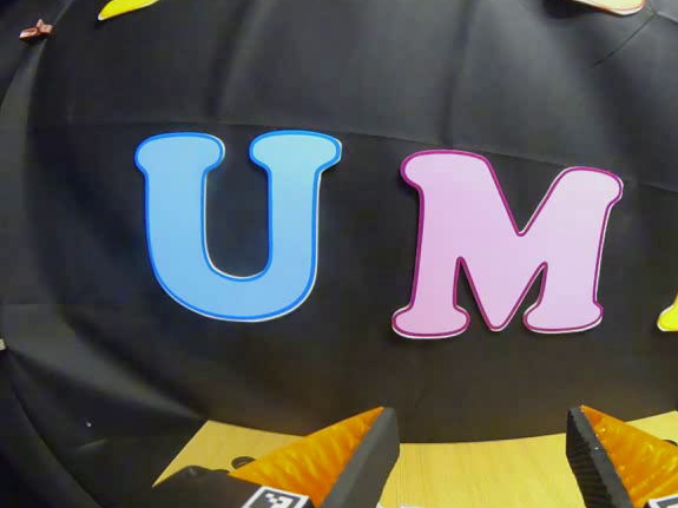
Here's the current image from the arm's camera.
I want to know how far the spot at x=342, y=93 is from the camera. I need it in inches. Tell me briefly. Approximately 20.1 inches.
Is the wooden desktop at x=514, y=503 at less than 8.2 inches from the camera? No
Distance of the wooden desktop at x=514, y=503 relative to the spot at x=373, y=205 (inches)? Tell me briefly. Around 23.0 inches.
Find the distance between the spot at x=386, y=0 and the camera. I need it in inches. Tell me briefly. Around 18.8 inches.
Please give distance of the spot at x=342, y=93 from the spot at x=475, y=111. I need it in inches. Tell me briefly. Straight line: 7.9 inches.
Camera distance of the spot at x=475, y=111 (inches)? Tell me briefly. That's 19.3 inches.
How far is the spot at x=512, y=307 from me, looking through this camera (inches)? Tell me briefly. 20.8 inches or so.
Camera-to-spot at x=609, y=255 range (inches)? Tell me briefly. 19.2 inches.
